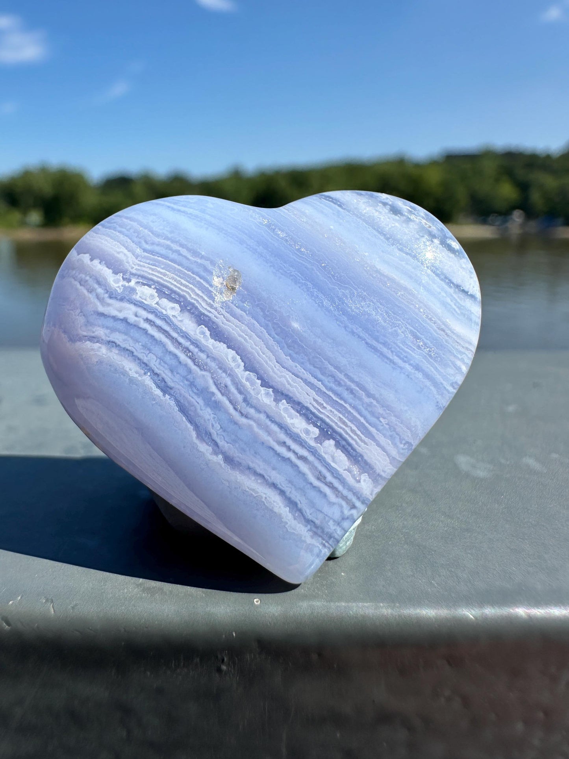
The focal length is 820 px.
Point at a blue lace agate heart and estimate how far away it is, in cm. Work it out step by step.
Pixel: (263, 356)
Edges: (45, 365), (475, 344)
Size in the image = sqrt((475 - 45)^2 + (365 - 344)^2) = 431 px
Real size: about 6.0 cm
Depth = focal length * real size / size in the image = 820 * 6.0 / 431 = 11.4 cm
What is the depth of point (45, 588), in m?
0.118
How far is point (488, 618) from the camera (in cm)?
11.2
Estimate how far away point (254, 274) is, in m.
0.115
